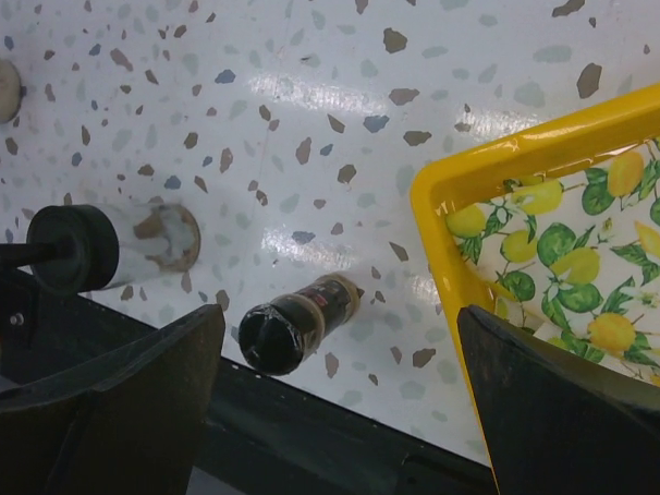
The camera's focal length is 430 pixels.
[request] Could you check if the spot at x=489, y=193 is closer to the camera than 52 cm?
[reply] Yes
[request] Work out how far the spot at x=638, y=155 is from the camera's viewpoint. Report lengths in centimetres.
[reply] Around 21.4 cm
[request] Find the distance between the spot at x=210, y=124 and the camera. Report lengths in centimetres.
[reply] Around 36.3 cm
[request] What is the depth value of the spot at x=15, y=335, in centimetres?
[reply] Around 47.8 cm
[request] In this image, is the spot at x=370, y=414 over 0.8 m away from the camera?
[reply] No
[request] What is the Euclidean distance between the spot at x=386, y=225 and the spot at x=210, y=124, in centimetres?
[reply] Around 17.2 cm
